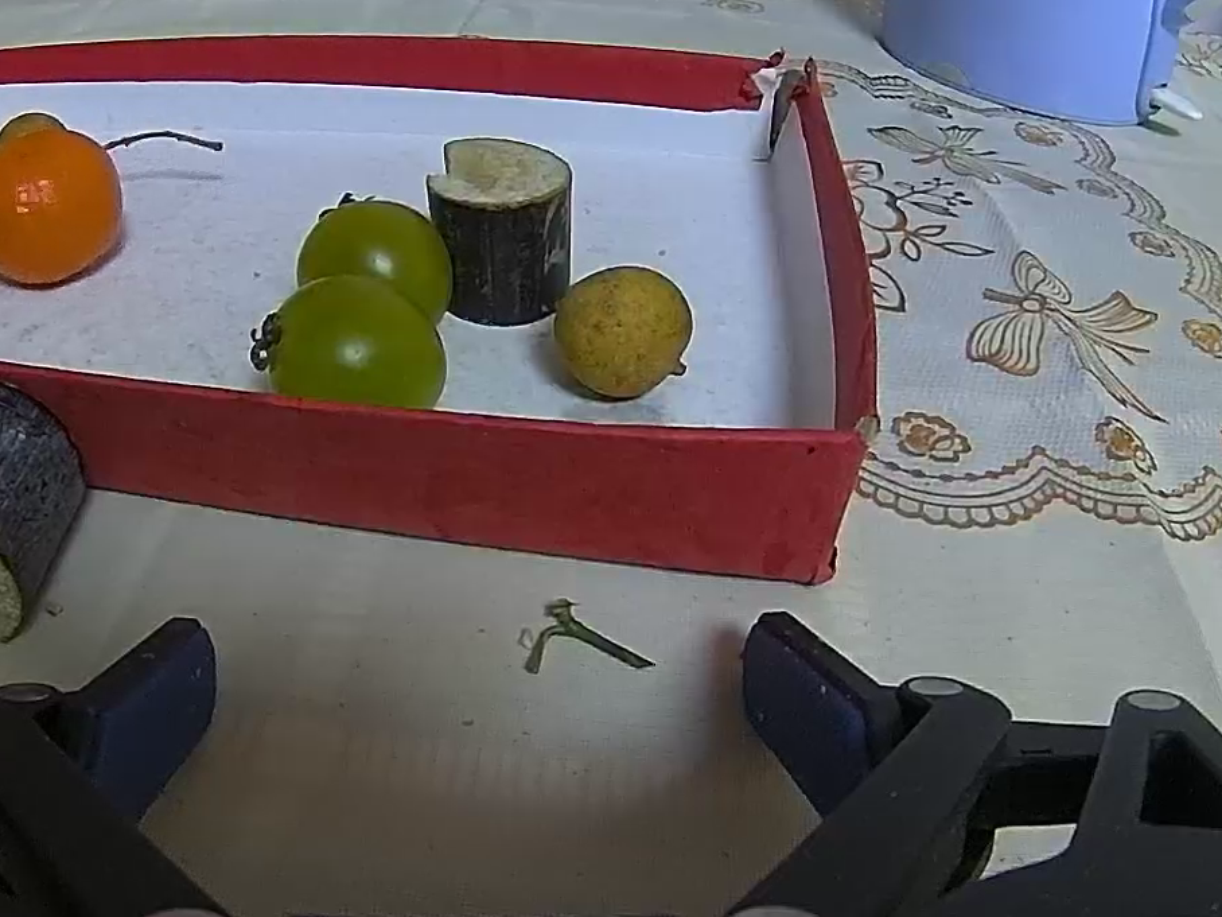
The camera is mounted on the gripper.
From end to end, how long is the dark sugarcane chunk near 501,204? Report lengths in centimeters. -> 4.7 centimeters
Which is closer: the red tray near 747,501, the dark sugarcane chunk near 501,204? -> the red tray
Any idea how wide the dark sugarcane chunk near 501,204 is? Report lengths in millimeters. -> 31 millimeters
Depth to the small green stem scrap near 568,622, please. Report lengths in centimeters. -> 17.2 centimeters
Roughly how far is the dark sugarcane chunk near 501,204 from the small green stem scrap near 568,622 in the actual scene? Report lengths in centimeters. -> 10.1 centimeters
